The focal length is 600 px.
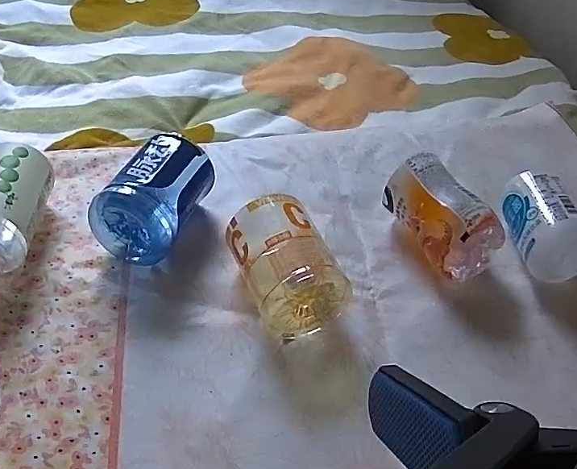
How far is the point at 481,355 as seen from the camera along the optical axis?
0.387 m

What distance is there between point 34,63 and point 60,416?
0.813 meters

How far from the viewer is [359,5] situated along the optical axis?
118.3 cm

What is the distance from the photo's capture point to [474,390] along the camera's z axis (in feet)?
1.207

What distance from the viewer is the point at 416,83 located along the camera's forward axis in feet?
3.216

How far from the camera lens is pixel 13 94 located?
2.973ft

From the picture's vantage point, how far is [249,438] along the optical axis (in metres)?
0.334

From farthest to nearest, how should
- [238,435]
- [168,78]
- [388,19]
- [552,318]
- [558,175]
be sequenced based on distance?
[388,19] → [168,78] → [558,175] → [552,318] → [238,435]

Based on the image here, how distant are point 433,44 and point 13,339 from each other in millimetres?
961

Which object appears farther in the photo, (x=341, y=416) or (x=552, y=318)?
(x=552, y=318)

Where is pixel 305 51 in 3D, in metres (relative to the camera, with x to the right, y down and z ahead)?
(0.035, -0.321, 1.026)

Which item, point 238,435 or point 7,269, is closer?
point 238,435

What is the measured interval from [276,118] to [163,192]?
0.504 metres

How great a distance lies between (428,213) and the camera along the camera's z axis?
0.418m

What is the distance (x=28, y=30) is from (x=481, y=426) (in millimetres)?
1150

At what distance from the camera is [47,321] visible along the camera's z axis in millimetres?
380

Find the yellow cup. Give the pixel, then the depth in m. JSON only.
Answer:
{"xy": [292, 270], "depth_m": 0.359}

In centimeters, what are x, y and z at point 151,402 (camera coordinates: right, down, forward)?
(-8.1, 10.2, 34.5)
